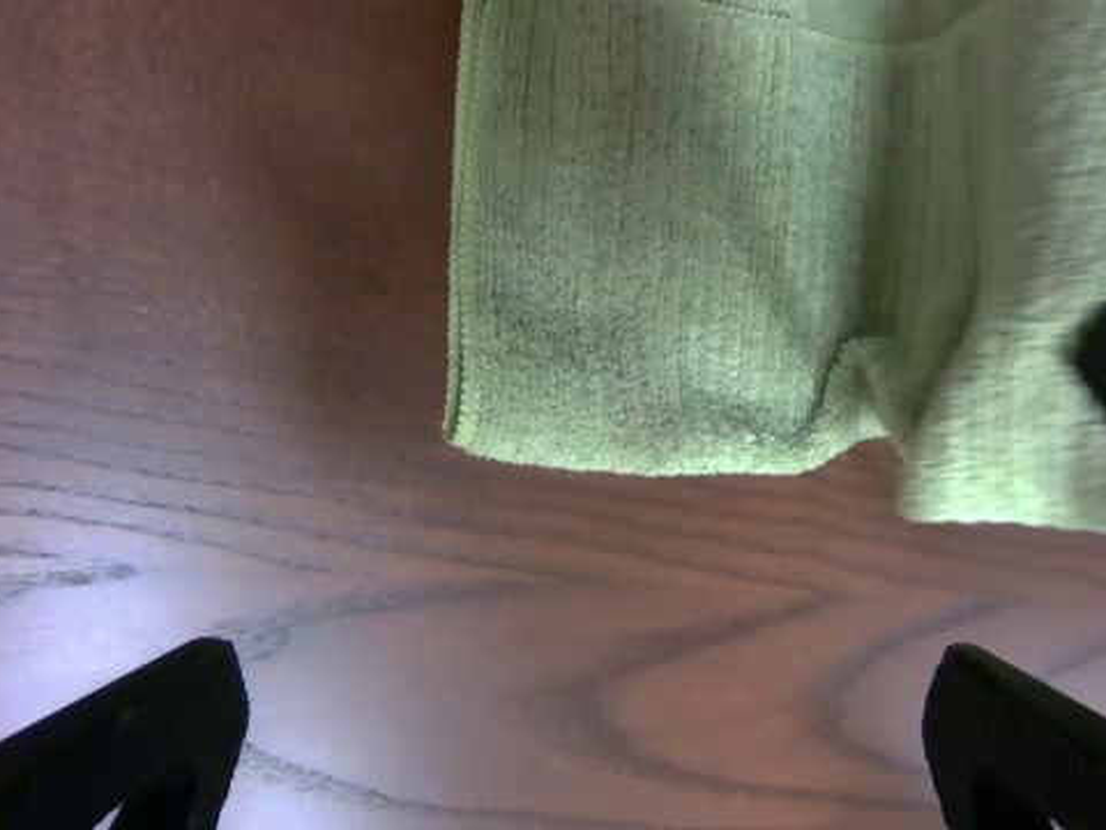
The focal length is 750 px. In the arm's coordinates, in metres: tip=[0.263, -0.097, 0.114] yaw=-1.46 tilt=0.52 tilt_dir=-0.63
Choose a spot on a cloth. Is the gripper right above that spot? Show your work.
Cloth: pixel (814, 204)
Spot straight below the gripper: (414, 502)
Error right in the image ~ 0.125 m
Error up in the image ~ 0.091 m
Image right, in the arm's axes = (cos(yaw), sin(yaw)) = (cos(-1.46), sin(-1.46)) = (0.111, -0.994)
Image up, in the arm's axes = (-sin(yaw), cos(yaw)) = (0.994, 0.111)
Move = error right * image right + error up * image up = 0.125 * (0.111, -0.994) + 0.091 * (0.994, 0.111) = (0.104, -0.114) m
Target = tip + move = (0.263, -0.097) + (0.104, -0.114) = (0.367, -0.211) m
Distance to move = sqrt(0.104**2 + (-0.114)**2) = 0.154 m
Lined up (within 0.02 m)? 0.154 >= 0.02, so no
